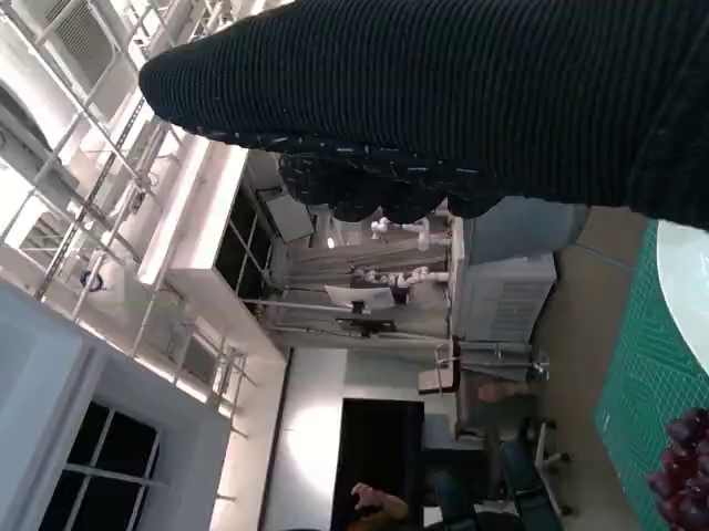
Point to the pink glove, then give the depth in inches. no pink glove in this image
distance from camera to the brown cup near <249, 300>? brown cup not found
Where in the image do you see a glove, and how far from the camera (in inches)? <443, 100>, 2.5 inches
